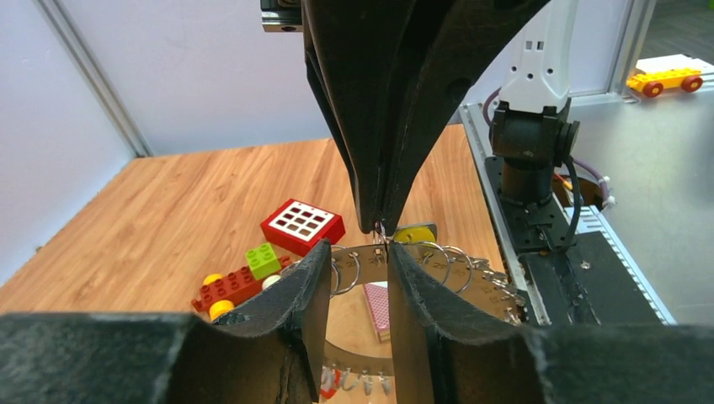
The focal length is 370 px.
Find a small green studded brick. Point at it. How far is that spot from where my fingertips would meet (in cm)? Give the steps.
Where the fingertips would meet: pixel (360, 248), depth: about 14.9 cm
Small green studded brick: pixel (263, 263), depth: about 41.9 cm
Ahead = object depth - fingertip depth = 41.9 - 14.9 = 27.0 cm
Right of the fingertips: about -11.3 cm
Down from the fingertips: about 4.9 cm
Straight-line distance = sqrt(ahead^2 + right^2 + down^2) = sqrt(27.0^2 + (-11.3)^2 + 4.9^2) = 29.7 cm
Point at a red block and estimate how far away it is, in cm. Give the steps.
Pixel: (298, 225)
Opposite edges: (269, 217), (336, 241)
Size in the image = sqrt((336 - 269)^2 + (241 - 217)^2) = 71 px
Physical size: about 10.0 cm
Distance from the camera = focal length * physical size / size in the image = 370 * 10.0 / 71 = 52.1 cm
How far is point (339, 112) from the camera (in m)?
0.108
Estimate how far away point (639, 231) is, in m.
0.426
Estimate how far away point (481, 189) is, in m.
0.531
